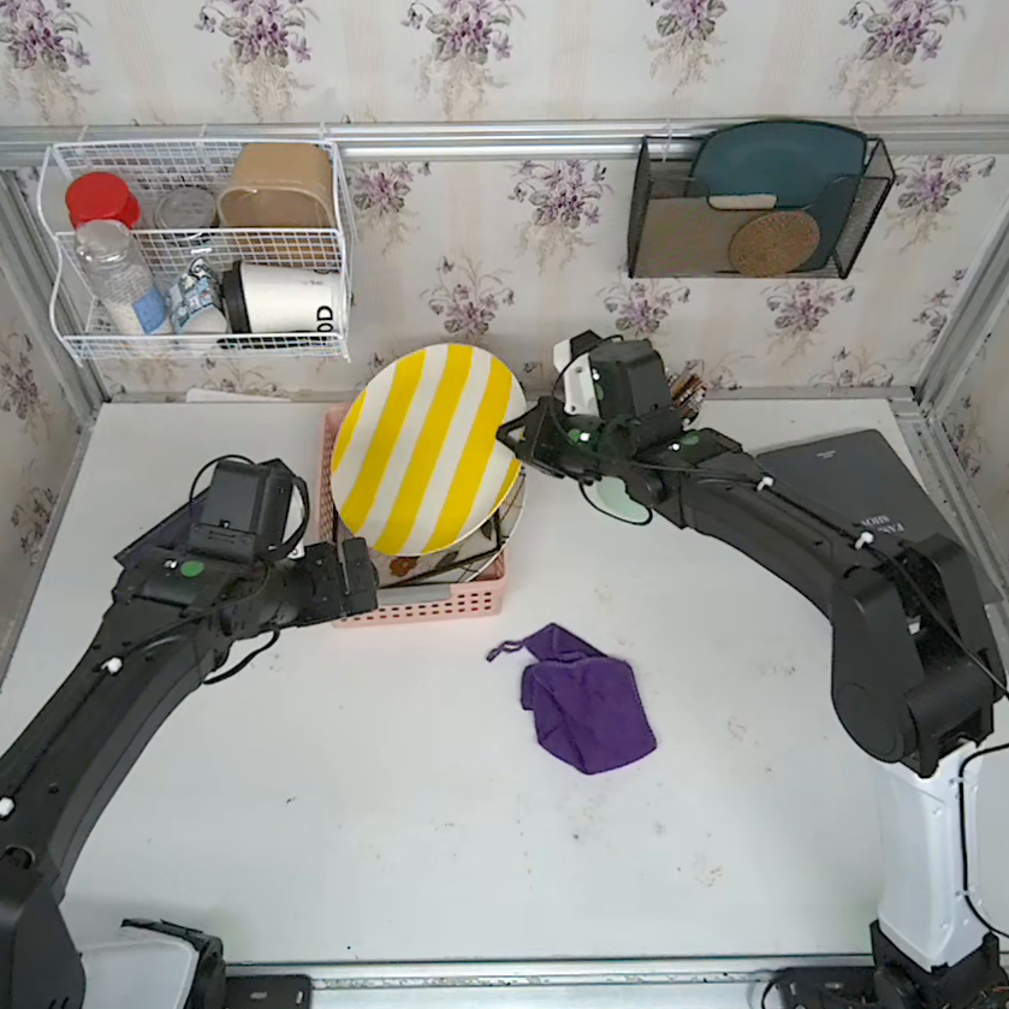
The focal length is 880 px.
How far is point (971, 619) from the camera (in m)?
0.559
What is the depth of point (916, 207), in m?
1.063
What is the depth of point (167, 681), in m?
0.530
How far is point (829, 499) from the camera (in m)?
1.070
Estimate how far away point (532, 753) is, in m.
0.903
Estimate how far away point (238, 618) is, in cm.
59.3
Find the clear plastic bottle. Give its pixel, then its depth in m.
(112, 269), 0.876 m
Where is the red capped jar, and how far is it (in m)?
(89, 197), 0.933 m
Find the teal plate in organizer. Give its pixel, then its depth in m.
(746, 165), 0.939 m
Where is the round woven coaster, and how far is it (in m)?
(765, 243), 0.991 m
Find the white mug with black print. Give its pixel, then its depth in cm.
(255, 296), 95.3 cm
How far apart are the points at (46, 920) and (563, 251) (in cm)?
91.4
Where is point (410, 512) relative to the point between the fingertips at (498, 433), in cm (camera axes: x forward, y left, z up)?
2.3, 9.6, -8.6
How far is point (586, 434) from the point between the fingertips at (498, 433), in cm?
14.1
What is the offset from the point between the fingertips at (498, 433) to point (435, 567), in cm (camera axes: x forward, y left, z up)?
3.1, 6.9, -14.6
